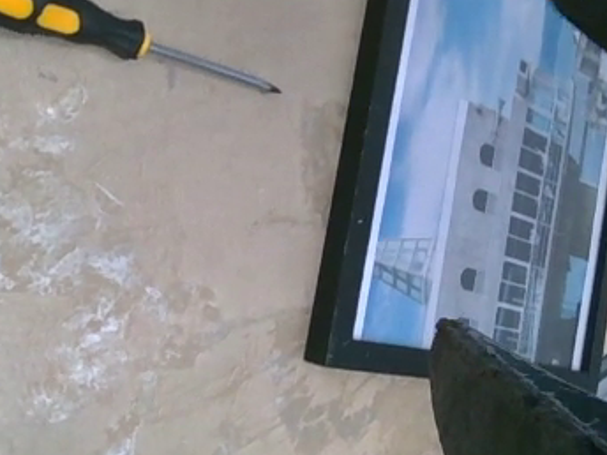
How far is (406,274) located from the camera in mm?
530

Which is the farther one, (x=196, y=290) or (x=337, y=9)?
(x=337, y=9)

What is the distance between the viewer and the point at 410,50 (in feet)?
1.709

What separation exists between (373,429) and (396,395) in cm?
3.0

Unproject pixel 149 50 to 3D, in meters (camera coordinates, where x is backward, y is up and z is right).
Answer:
(-0.402, 0.096, -0.084)

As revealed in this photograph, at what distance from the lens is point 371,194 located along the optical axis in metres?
0.494

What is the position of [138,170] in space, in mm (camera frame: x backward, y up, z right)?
(-403, 31, -90)

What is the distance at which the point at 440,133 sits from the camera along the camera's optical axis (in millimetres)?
548

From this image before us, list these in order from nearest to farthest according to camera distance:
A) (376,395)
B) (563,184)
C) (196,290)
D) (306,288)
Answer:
1. (196,290)
2. (306,288)
3. (376,395)
4. (563,184)

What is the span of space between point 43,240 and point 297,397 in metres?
0.200

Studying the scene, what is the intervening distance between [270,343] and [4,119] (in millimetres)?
210

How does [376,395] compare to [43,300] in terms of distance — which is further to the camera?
[376,395]

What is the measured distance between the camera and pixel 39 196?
36.7 cm

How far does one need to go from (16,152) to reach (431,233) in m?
0.299

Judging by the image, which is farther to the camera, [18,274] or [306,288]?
[306,288]

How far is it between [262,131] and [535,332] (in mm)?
319

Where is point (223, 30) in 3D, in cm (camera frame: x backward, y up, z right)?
(-43.3, 11.4, -4.7)

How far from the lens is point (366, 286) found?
1.649 ft

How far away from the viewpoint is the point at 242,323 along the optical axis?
0.456 meters

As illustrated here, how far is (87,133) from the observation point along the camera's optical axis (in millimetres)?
382

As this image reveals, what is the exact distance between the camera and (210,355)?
442 mm

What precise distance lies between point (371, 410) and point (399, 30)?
25.9 cm

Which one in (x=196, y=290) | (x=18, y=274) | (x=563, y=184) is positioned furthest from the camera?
(x=563, y=184)
